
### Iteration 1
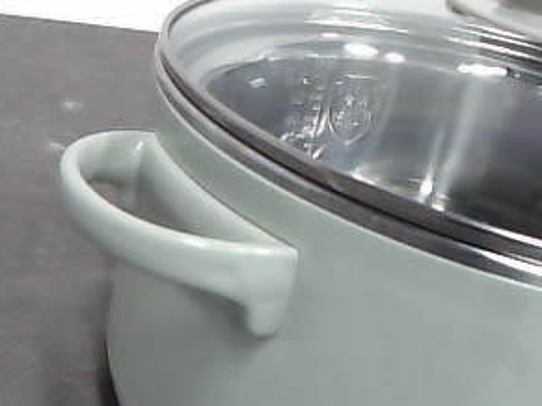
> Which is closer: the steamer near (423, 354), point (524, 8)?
It's the steamer near (423, 354).
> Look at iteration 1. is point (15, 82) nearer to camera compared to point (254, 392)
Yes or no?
No
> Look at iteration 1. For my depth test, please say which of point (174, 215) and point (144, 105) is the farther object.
Point (144, 105) is the farther one.

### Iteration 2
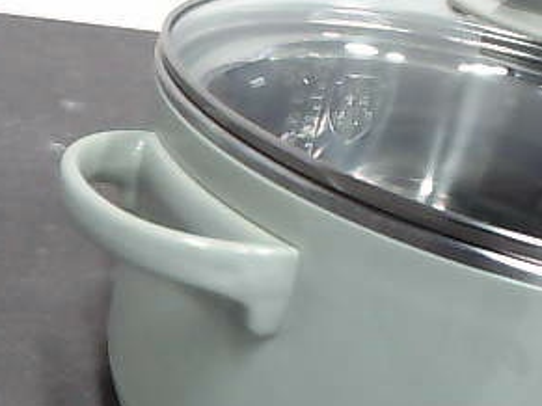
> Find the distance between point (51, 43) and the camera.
Somewhere near 26.8 inches.
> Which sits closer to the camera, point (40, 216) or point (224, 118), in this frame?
Point (224, 118) is nearer the lens.
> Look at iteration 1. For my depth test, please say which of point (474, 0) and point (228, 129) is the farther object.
Point (474, 0) lies farther out.
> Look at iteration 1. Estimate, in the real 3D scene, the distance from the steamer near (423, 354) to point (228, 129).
~3.0 inches
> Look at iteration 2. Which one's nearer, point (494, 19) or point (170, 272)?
Going with point (170, 272).
